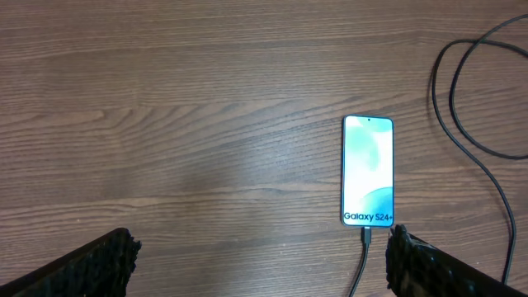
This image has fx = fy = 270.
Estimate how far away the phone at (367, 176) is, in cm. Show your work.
Actual size ≈ 15.7 cm
Opposite edges: (367, 116), (367, 226)
Apparent size = 226 − 116 = 110 px
Distance = focal length × actual size ÷ apparent size = 270 × 15.7 ÷ 110 = 38.5 cm
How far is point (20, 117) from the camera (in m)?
0.359
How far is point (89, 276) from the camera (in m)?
0.073
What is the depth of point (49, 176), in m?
0.353
